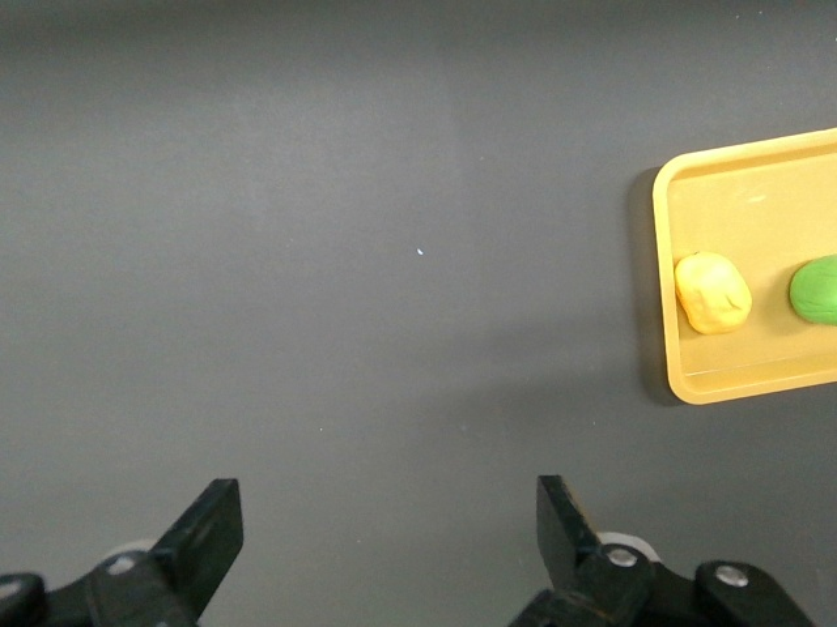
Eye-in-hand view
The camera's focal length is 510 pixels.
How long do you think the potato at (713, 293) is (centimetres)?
8.5
